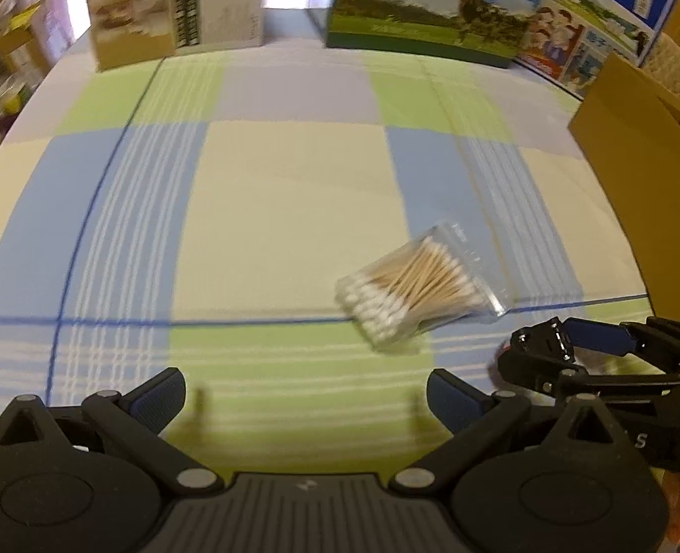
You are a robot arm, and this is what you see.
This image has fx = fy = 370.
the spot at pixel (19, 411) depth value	6 cm
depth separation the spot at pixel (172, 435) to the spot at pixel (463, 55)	25 cm
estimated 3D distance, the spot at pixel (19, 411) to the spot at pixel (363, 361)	16 cm
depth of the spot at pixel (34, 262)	18 cm
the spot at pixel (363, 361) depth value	20 cm
